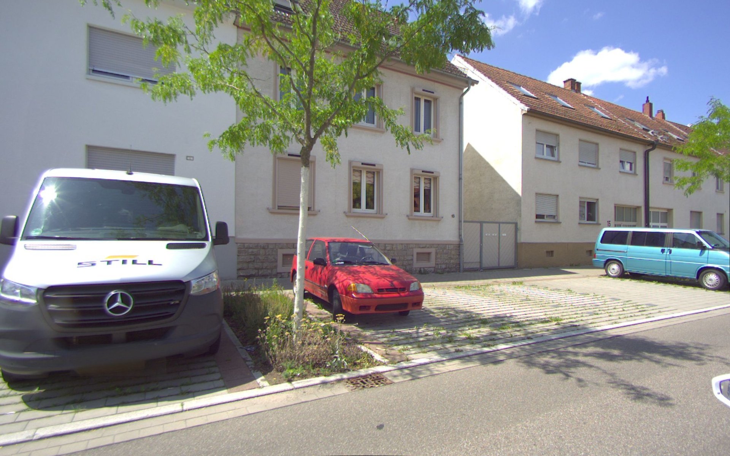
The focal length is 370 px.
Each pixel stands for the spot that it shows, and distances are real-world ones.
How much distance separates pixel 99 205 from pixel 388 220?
9401 mm

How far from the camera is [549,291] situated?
9.50 m

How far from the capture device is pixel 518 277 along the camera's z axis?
12.0 metres

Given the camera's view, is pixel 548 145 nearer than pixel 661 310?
No

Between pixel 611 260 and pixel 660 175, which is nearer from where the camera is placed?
pixel 611 260

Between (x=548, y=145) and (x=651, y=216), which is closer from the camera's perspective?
(x=548, y=145)

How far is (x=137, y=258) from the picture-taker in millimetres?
3513

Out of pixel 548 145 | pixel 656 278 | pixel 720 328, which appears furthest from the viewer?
pixel 548 145

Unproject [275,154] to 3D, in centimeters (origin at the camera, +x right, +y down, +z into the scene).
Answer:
(-280, -222, 1133)

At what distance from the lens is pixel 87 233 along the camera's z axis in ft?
11.8

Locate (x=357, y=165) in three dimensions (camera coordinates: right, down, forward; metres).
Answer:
(-0.36, -2.18, 13.07)

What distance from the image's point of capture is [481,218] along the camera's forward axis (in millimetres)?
15982

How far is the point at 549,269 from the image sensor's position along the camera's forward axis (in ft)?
48.6

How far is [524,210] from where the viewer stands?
17093mm

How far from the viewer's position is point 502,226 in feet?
54.8

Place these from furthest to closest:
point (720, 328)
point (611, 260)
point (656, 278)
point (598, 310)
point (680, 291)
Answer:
1. point (611, 260)
2. point (656, 278)
3. point (680, 291)
4. point (598, 310)
5. point (720, 328)

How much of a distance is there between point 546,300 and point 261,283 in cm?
612

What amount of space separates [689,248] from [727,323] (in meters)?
6.94

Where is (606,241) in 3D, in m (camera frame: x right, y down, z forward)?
(9.20, 0.40, 14.44)

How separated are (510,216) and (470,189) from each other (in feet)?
10.5

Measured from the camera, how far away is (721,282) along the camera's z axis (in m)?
12.7

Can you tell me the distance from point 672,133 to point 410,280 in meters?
30.4

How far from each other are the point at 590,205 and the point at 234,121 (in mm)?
19991
